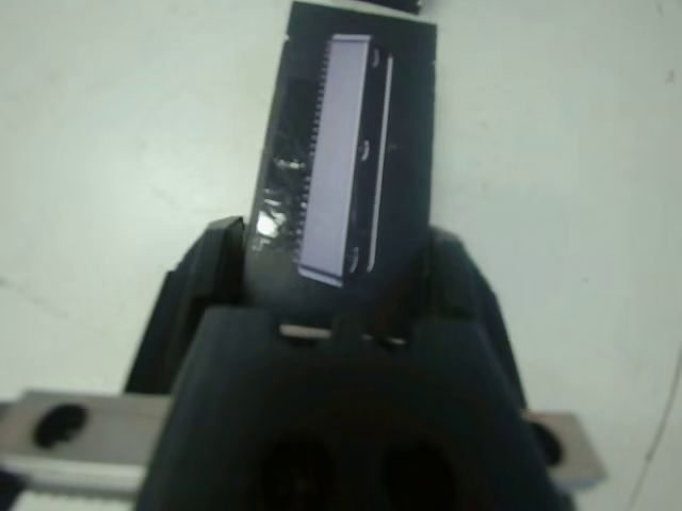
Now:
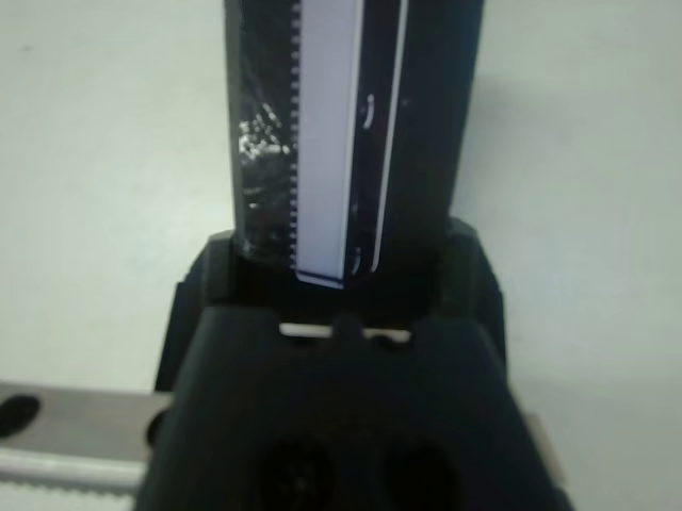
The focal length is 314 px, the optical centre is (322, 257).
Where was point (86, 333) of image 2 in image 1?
[81, 43]
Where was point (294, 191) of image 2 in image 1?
moved
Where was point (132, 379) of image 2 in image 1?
[121, 87]
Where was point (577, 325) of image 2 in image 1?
[513, 122]
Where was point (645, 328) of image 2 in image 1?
[560, 136]
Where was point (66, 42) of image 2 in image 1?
out of view
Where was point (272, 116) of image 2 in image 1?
moved
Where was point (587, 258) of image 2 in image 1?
[526, 82]
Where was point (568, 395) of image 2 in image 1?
[501, 166]
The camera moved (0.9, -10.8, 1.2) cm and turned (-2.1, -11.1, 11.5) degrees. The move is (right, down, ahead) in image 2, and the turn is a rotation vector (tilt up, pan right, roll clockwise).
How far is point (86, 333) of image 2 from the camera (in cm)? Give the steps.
In image 1: (81, 43)
Lens distortion: small
Corrected for the turn = (81, 43) rotated by (2.1, 11.1, -11.5) degrees = (129, 96)
Shift in y = 96 - 333 = -237 px
Pixels from centre = 96 - 257 = -161 px
Depth = (focal length * move down - pixels from centre * move ahead) / shift = (314 * (-10.8) - (-161) * 1.2) / (-237) = (-3391.2 - (-193.2)) / (-237) = -3198 / (-237) = 13.5 cm
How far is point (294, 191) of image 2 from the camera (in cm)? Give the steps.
In image 1: it moved, so can't triangulate
Estimated depth: about 7.4 cm
